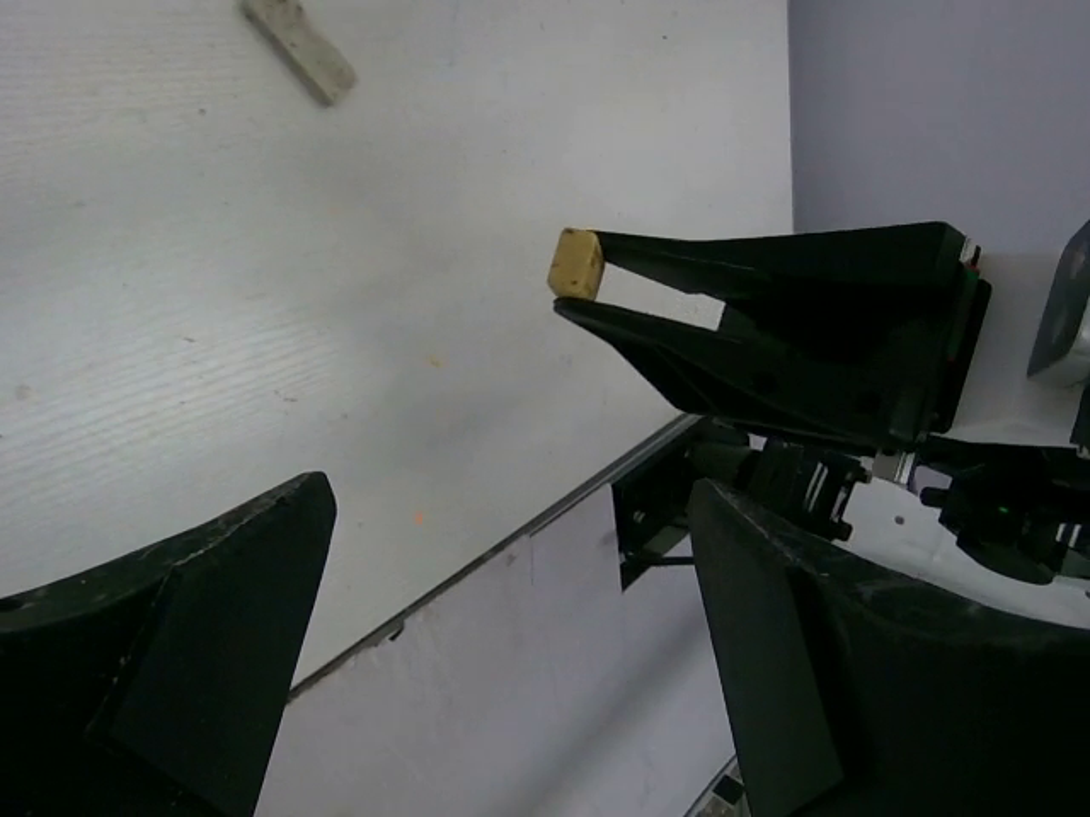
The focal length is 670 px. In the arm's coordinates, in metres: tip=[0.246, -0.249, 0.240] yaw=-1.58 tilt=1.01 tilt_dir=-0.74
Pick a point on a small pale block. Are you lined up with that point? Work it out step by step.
Small pale block: at (576, 268)
Where the gripper would land if it went straight down: (168, 382)
Offset right in the image ≈ 0.082 m
Offset up in the image ≈ 0.049 m
Image right, in the arm's axes = (cos(yaw), sin(yaw)) = (cos(-1.58), sin(-1.58)) = (-0.009, -1.000)
Image up, in the arm's axes = (-sin(yaw), cos(yaw)) = (1.000, -0.009)
Move = offset right × image right + offset up × image up = 0.082 × (-0.009, -1.000) + 0.049 × (1.000, -0.009) = (0.048, -0.082) m
Target = tip + move = (0.246, -0.249) + (0.048, -0.082) = (0.294, -0.331) m
Distance to move = √(0.048² + (-0.082)²) = 0.095 m
Lined up (within 0.02 m)? 0.095 ≥ 0.02, so no
